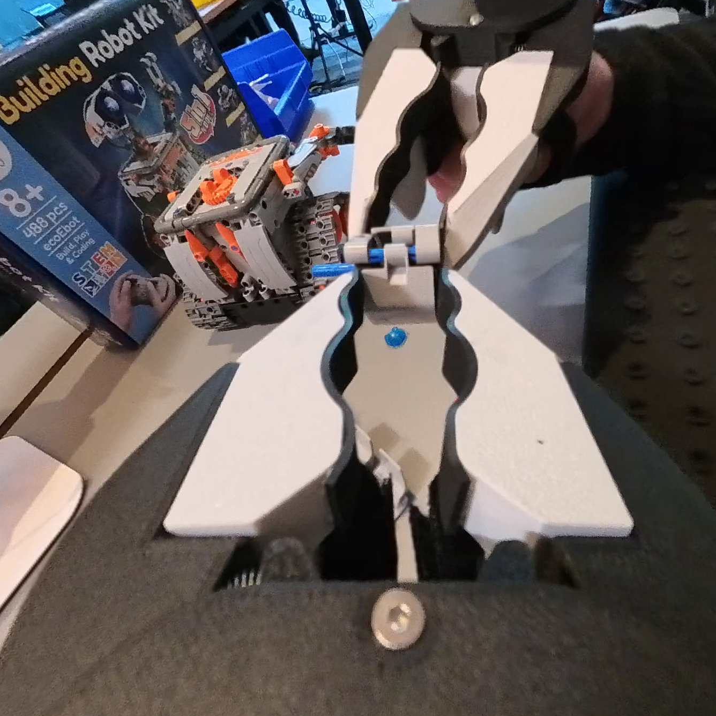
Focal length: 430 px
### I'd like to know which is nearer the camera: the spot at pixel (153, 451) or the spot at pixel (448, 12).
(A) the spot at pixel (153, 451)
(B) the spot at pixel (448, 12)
(A) the spot at pixel (153, 451)

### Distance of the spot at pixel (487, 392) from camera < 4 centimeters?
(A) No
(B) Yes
(A) No

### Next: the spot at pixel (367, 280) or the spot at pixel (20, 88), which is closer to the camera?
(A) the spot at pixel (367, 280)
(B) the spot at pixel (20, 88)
(A) the spot at pixel (367, 280)

